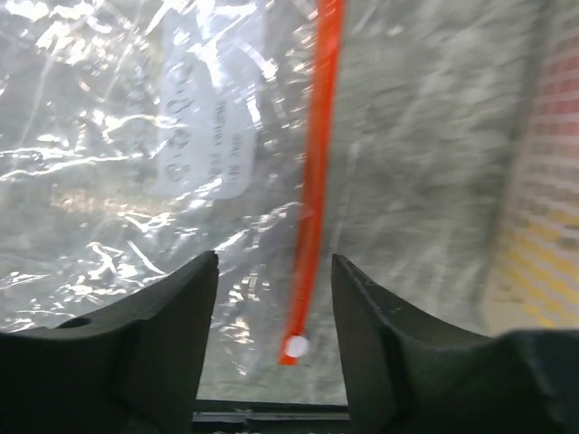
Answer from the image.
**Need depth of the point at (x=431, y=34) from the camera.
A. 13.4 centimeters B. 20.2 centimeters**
B.

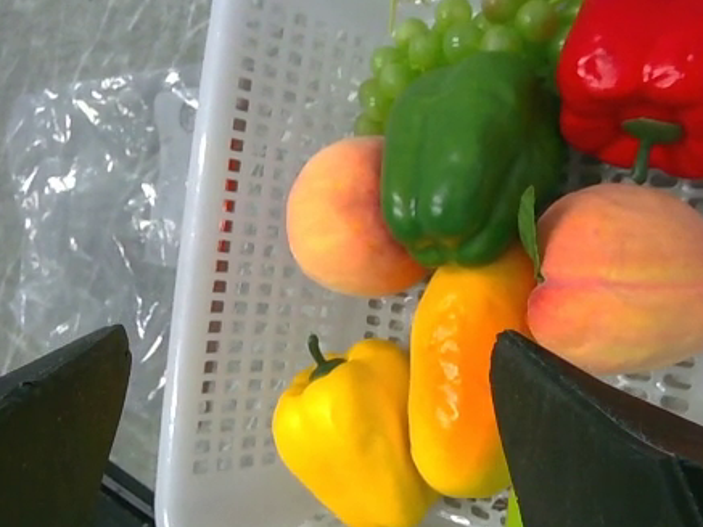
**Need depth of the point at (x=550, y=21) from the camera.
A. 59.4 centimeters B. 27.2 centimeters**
B.

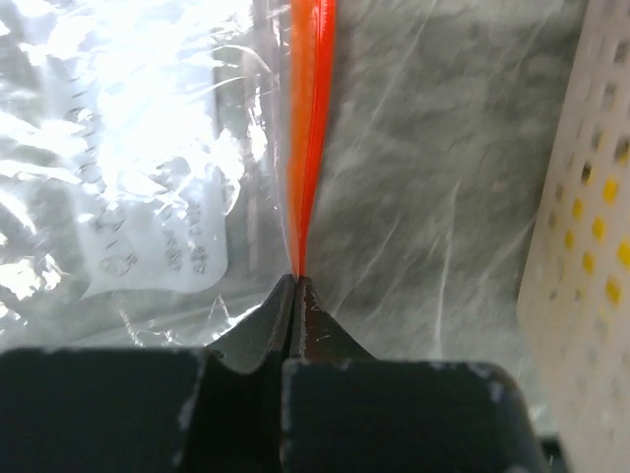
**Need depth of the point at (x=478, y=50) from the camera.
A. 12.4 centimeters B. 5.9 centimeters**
A.

